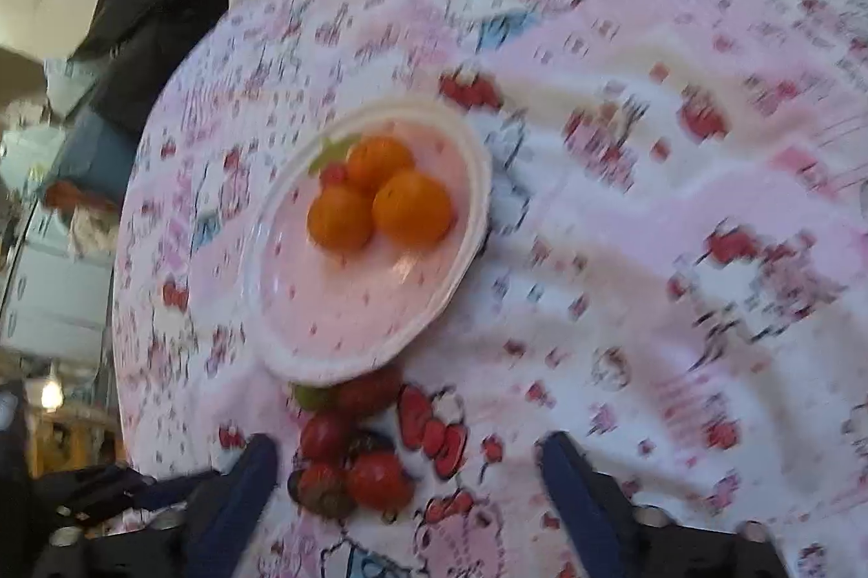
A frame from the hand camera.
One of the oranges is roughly 45 mm across.
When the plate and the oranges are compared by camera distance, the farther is the plate.
